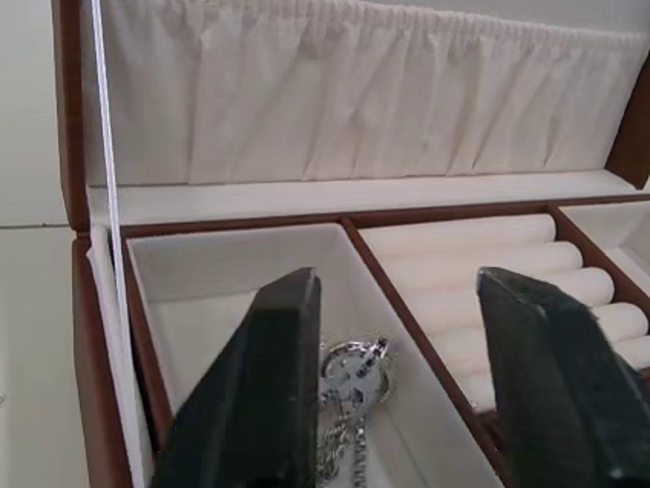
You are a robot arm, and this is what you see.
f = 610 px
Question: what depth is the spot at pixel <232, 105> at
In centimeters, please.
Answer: 18.8 cm

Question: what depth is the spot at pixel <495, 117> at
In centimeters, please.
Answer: 23.2 cm

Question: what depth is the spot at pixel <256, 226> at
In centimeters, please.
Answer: 16.9 cm

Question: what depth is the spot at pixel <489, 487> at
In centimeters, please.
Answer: 12.4 cm

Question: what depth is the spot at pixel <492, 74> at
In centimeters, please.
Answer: 22.1 cm

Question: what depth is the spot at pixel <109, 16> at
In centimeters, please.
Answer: 16.2 cm

